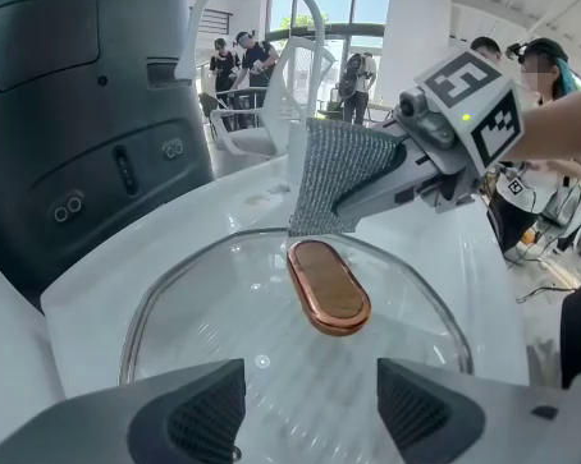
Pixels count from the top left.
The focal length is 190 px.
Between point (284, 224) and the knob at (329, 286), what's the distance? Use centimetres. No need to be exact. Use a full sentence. The real-world distance between point (284, 224) and the knob at (329, 286) is approximately 19cm.
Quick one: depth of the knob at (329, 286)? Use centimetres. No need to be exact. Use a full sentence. The camera sees the knob at (329, 286) at a depth of 10cm.
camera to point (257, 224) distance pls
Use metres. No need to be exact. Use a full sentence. In camera coordinates, point (257, 224) has a depth of 0.28m.
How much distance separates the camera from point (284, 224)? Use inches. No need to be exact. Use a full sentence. Point (284, 224) lies at roughly 11in from the camera.
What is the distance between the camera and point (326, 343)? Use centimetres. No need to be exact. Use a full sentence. Seen from the camera, point (326, 343) lies at a depth of 17cm.
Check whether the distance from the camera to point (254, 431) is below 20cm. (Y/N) Y
